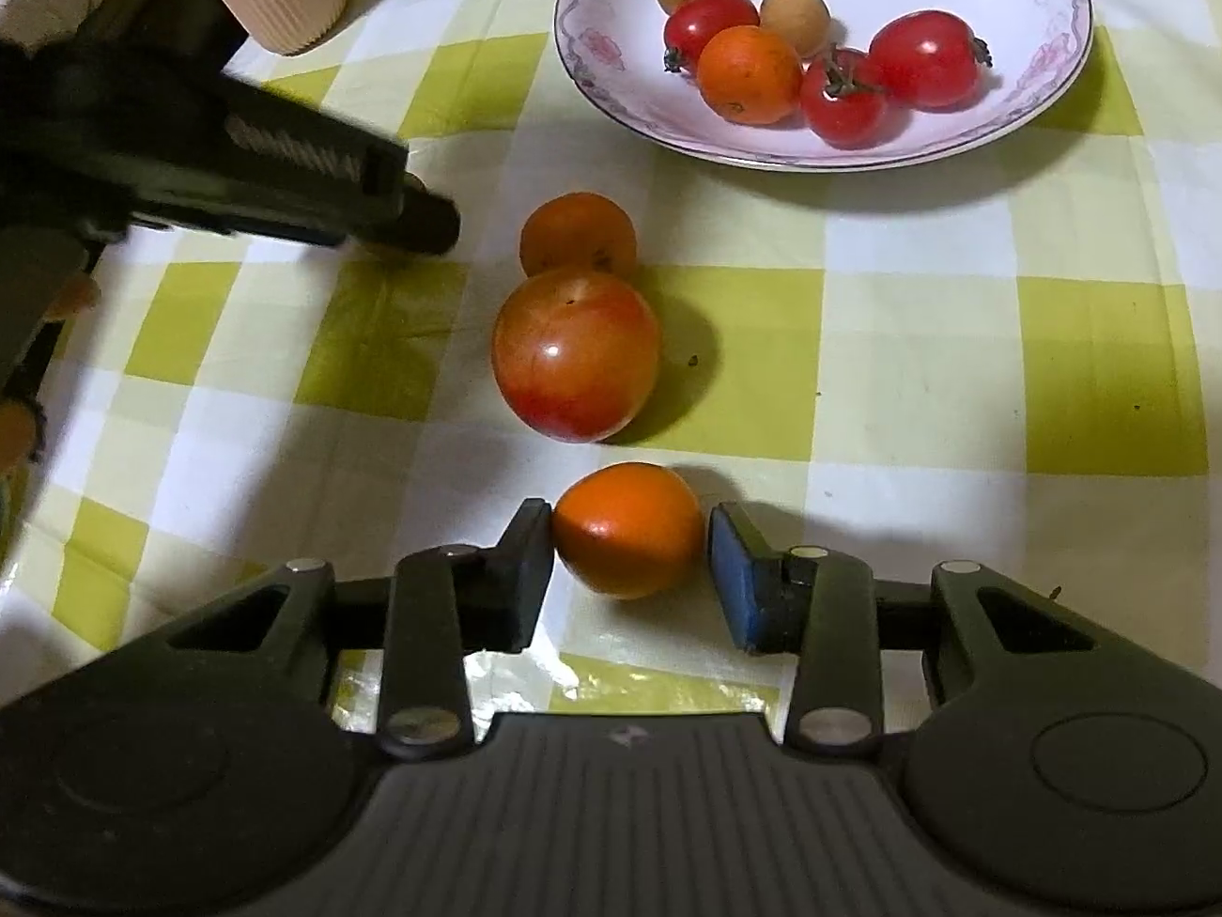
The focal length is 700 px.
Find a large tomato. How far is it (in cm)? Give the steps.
Pixel: (577, 336)
Opposite edges: (575, 269), (575, 441)
Apparent span = 441 - 269 = 172 px
Actual span ≈ 4.2 cm
Distance from the camera = focal length × actual span / apparent span = 700 × 4.2 / 172 = 17.1 cm
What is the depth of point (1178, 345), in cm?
15.1
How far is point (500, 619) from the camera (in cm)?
9.4
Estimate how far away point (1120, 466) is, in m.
0.146
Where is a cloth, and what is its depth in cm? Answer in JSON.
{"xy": [1078, 353], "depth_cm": 16.1}
